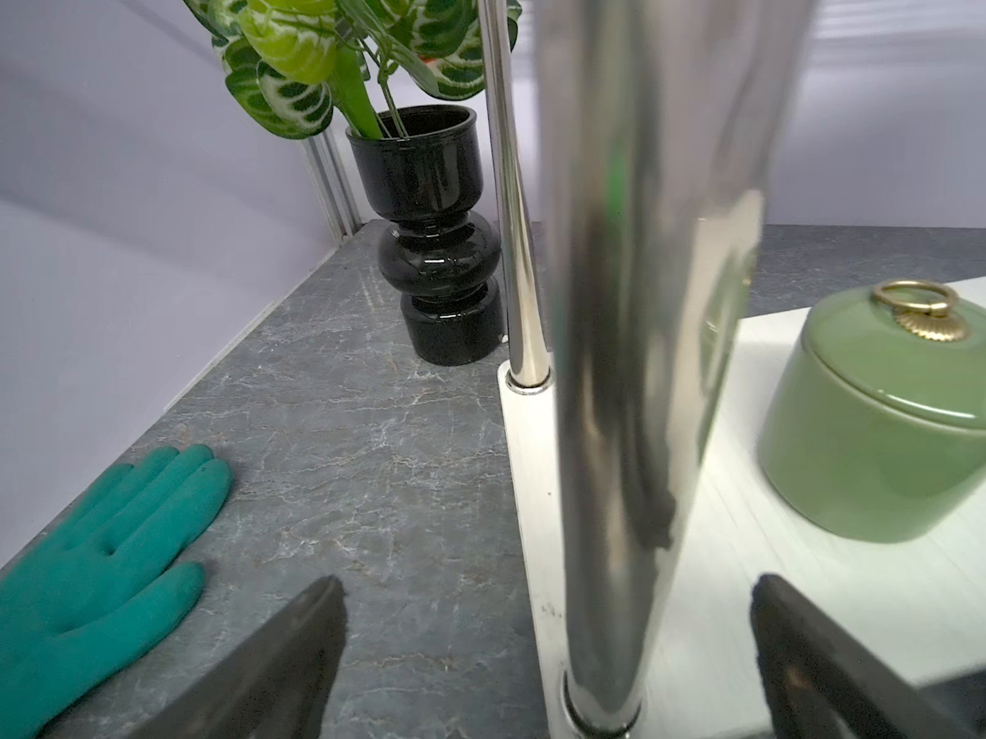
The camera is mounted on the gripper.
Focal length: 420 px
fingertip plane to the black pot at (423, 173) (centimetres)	24
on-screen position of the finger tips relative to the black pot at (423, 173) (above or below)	below
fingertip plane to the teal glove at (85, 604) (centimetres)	9
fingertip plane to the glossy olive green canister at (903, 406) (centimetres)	5
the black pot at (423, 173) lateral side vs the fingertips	left
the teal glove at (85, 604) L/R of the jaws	left
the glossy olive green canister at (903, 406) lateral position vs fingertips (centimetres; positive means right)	12
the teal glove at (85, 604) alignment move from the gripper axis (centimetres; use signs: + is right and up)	-25, -12
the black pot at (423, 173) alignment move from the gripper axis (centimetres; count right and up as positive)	-8, 7
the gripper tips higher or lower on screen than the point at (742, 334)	lower
